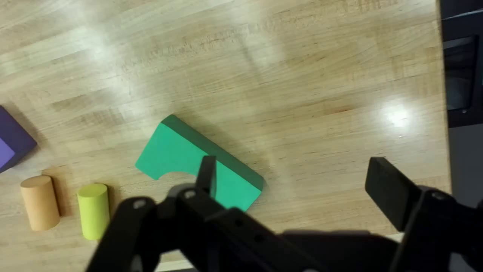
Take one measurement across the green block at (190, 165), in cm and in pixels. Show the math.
Physical size ~ 15.1 cm
Endpoints: (150, 138), (250, 206)
Size in pixels = sqrt((250 - 150)**2 + (206 - 138)**2) = 121 px
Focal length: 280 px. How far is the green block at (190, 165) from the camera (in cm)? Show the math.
Depth = focal length * physical size / size in pixels = 280 * 15.1 / 121 = 34.9 cm
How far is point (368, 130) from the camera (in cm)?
34.0
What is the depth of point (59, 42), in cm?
35.8
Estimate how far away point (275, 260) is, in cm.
7.2
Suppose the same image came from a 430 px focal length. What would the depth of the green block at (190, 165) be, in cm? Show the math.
Depth = focal length * physical size / size in pixels = 430 * 15.1 / 121 = 53.7 cm
